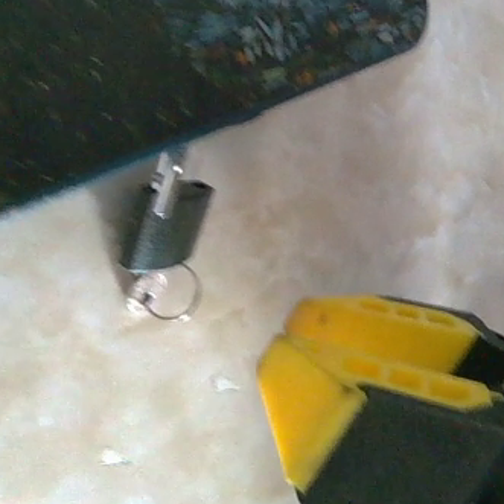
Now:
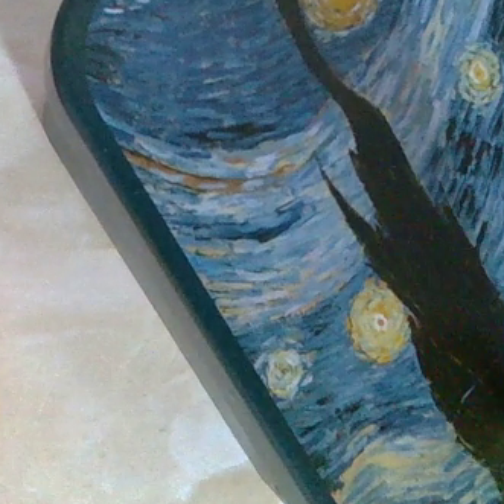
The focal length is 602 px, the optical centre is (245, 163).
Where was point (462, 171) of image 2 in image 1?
out of view
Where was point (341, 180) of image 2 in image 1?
out of view
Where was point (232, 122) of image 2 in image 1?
out of view
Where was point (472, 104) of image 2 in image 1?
out of view
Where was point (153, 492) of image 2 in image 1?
out of view
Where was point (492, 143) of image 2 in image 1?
out of view
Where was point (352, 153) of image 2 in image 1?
out of view
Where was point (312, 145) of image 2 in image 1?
out of view
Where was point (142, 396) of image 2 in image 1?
out of view
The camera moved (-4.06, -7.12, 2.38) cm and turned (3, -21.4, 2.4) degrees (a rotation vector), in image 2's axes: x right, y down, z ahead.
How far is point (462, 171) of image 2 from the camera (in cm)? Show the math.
In image 1: out of view, so can't triangulate
Depth by eye ≈ 9.1 cm
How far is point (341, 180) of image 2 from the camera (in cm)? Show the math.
In image 1: out of view, so can't triangulate
Depth by eye ≈ 8.4 cm
